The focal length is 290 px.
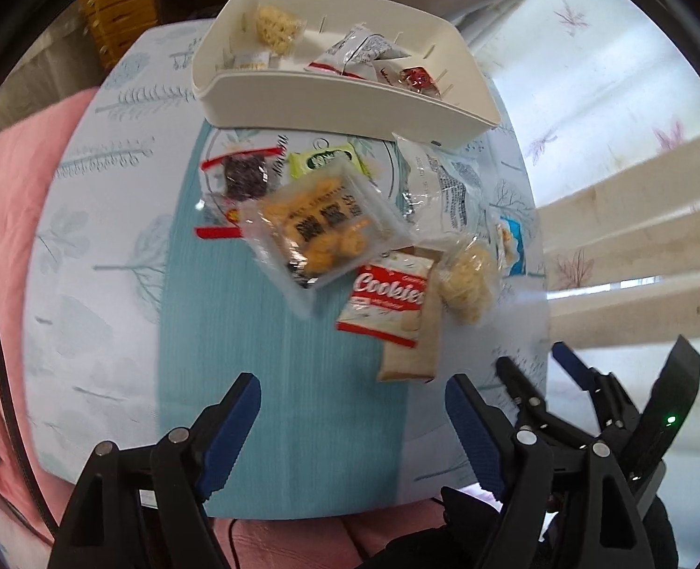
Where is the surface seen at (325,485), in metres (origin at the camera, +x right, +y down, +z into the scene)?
(-0.023, 0.183, 0.217)

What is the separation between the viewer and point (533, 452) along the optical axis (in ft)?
0.192

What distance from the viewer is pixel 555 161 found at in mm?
310

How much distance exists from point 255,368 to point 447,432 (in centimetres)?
20.2

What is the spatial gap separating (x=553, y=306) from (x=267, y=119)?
0.413 meters

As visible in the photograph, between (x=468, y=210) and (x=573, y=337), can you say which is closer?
(x=468, y=210)

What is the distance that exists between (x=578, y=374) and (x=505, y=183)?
0.274 metres

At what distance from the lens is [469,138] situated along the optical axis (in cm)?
27.3

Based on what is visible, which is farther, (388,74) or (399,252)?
(388,74)

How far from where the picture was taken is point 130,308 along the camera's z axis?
0.198 m

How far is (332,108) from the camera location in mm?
235

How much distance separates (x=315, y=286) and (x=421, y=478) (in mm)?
224

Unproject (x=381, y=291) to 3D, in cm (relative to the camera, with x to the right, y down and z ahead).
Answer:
(2.6, 0.6, 23.9)

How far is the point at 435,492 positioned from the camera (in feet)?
0.798

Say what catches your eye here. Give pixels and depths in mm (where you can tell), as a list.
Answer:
- dark-filled red-edged pack (242, 174): 225 mm
- white wrapper (440, 188): 260 mm
- white bin (352, 103): 227 mm
- pale rice cake pack (466, 276): 239 mm
- green pack (326, 160)
- blue-and-white pack (510, 244): 296 mm

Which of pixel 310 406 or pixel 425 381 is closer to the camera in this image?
pixel 310 406

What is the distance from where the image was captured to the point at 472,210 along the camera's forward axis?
0.259 metres

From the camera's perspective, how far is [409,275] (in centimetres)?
24.1
